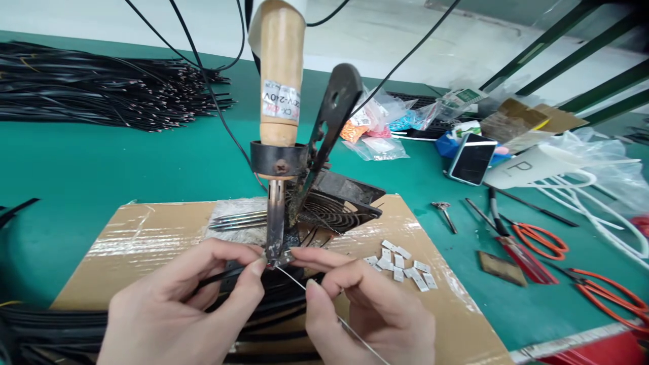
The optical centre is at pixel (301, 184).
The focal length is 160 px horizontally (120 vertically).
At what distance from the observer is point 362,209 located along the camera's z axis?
16.4 cm

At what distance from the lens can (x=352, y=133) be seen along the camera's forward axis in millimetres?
414

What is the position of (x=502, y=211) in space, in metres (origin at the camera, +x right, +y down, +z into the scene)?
(0.415, 0.075, 0.332)

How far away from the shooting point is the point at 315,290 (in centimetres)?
11.2

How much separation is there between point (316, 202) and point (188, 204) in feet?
0.671

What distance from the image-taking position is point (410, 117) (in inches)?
17.69

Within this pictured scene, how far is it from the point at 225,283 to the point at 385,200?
0.291 meters

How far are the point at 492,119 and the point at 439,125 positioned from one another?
0.491 ft

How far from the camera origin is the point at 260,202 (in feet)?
0.685

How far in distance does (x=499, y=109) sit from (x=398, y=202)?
1.750 ft

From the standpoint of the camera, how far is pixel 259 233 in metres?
0.180

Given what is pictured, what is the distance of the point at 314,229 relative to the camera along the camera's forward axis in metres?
0.240

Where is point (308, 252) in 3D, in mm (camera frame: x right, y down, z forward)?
(5, 78, 137)

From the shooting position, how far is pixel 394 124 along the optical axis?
466mm

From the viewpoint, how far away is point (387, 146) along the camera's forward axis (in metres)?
0.424

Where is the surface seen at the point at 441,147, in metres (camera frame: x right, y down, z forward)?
(0.391, -0.134, 0.451)
